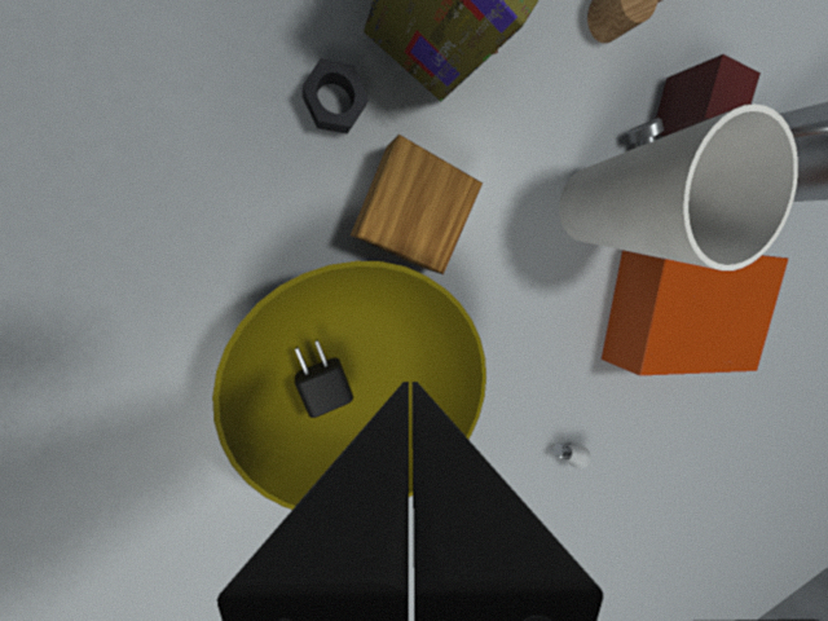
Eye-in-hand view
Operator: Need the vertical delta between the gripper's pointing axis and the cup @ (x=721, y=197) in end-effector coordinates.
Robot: up 57 millimeters
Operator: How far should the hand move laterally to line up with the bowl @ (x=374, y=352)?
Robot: left 25 millimeters
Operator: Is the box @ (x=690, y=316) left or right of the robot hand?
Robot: right
